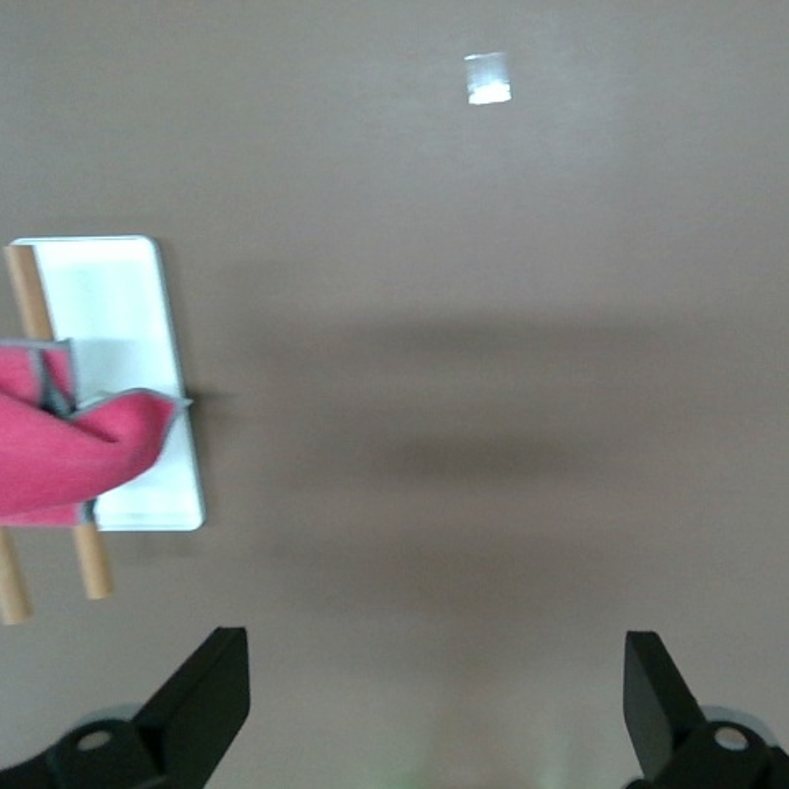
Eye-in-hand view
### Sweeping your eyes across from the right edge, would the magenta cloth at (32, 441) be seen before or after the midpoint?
After.

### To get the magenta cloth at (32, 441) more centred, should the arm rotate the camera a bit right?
No.

